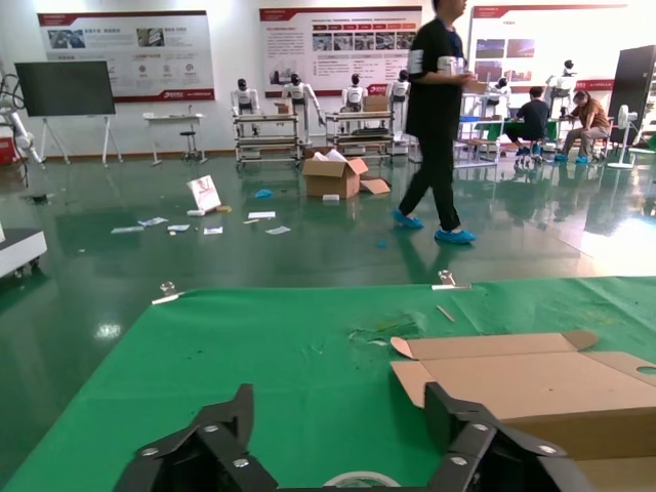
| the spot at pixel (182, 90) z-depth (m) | 5.54 |
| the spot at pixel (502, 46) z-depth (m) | 5.61 |
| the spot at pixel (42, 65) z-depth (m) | 5.20 |
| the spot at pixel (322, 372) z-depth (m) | 0.57 |
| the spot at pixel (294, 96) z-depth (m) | 5.24 |
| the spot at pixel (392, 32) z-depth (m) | 5.56 |
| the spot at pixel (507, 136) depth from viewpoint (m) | 5.31 |
